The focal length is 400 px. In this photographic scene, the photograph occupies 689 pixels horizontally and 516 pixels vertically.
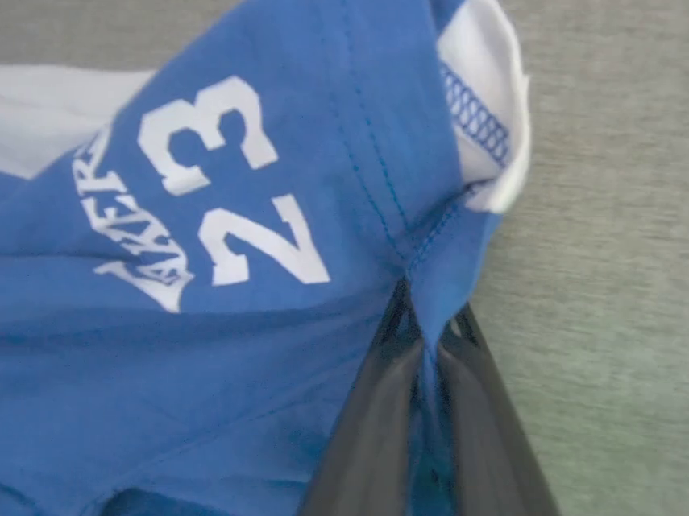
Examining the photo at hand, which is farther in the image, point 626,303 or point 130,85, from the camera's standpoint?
point 130,85

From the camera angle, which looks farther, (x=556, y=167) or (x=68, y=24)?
(x=68, y=24)

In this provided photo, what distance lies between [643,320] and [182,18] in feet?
0.445

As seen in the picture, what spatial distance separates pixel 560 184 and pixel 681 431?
0.064 m

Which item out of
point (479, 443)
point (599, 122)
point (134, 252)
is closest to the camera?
point (479, 443)

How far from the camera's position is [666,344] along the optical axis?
8.0cm

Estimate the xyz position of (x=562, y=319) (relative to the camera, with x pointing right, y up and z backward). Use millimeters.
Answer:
(50, -14, -85)

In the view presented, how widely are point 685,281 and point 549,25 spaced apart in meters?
0.066

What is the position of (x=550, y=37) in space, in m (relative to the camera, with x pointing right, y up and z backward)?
(0.046, 0.050, -0.082)

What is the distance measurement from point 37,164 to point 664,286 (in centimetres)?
16.1

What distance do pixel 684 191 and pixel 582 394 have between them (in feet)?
0.169

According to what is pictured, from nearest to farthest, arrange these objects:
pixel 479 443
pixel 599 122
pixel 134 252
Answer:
pixel 479 443 → pixel 599 122 → pixel 134 252

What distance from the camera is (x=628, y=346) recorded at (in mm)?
82

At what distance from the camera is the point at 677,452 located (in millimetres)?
81

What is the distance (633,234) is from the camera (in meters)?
0.080

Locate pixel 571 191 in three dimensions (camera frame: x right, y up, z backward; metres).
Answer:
(0.051, 0.015, -0.082)

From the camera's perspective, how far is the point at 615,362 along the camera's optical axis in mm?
83

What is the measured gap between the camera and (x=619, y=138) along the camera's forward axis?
79mm

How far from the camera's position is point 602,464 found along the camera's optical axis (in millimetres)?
86

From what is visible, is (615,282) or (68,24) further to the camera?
(68,24)

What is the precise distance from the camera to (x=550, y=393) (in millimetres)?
88

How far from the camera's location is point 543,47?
0.082m

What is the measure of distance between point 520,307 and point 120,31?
12.6 cm
